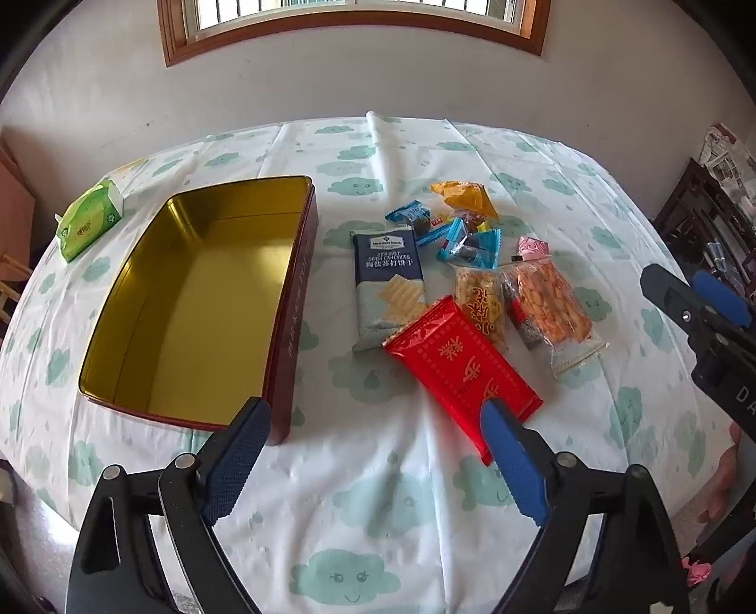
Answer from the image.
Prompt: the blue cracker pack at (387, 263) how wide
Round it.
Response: 5 centimeters.

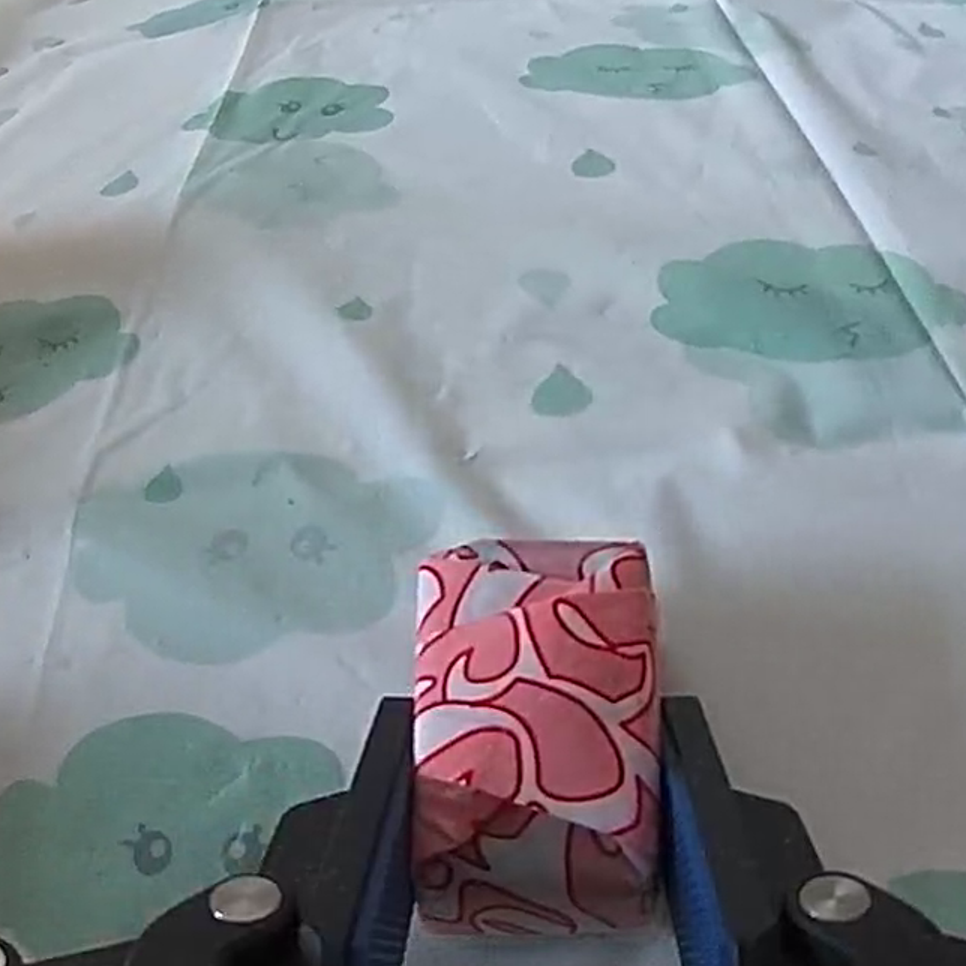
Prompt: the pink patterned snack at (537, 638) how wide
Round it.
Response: 3 centimeters.

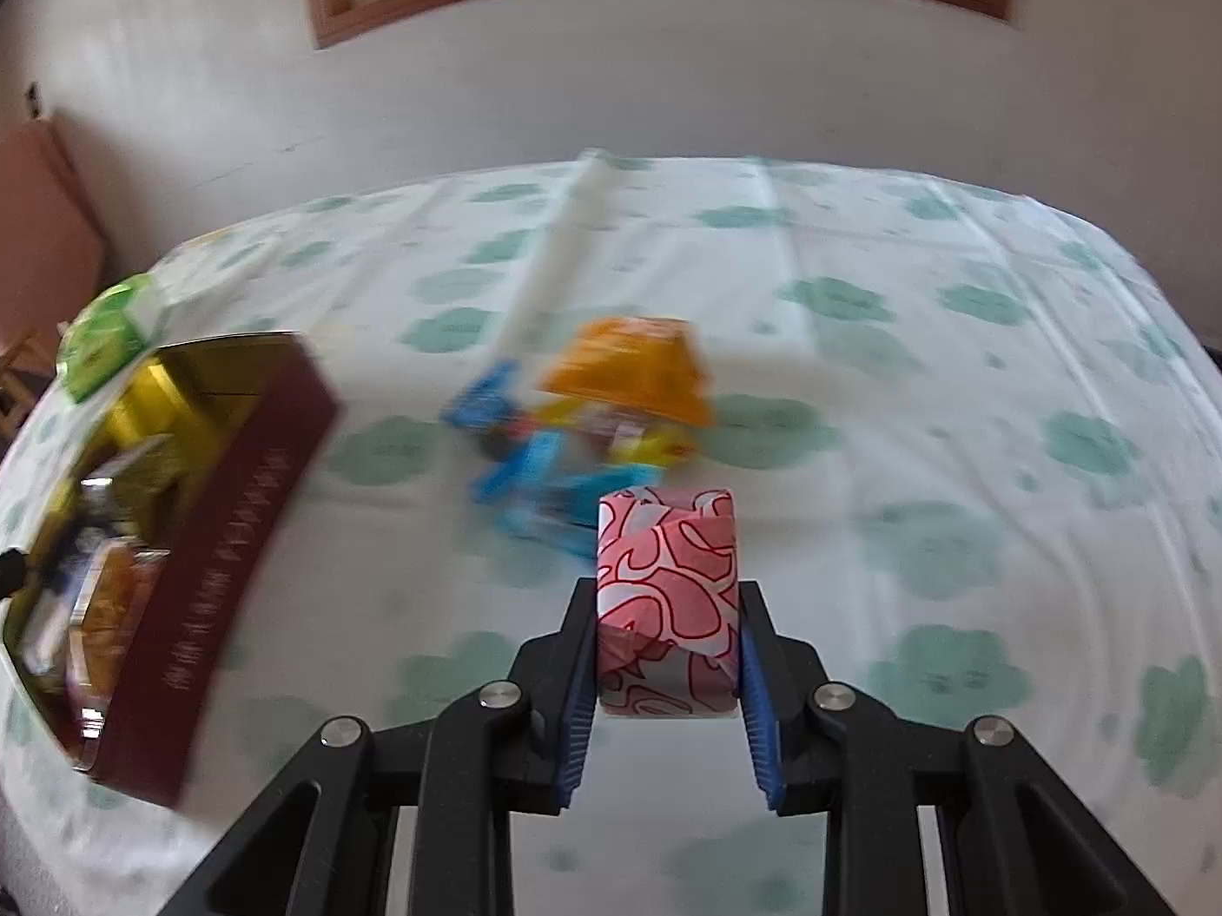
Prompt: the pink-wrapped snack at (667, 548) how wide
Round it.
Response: 3 centimeters.

